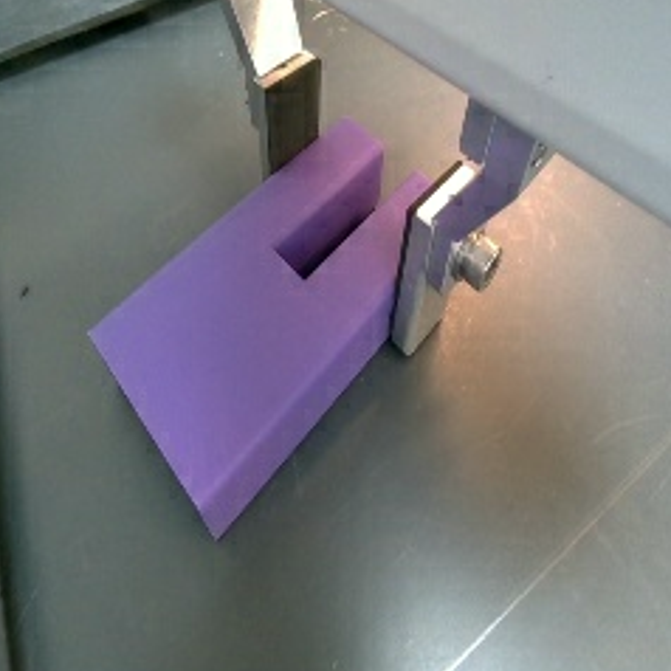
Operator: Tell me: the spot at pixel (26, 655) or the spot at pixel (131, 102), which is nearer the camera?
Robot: The spot at pixel (26, 655)
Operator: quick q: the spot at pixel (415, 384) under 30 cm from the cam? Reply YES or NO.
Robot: YES
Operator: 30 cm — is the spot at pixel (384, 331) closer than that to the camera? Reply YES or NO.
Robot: YES
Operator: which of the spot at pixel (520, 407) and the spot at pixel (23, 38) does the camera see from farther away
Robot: The spot at pixel (23, 38)
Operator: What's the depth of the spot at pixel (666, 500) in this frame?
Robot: 11.9 cm
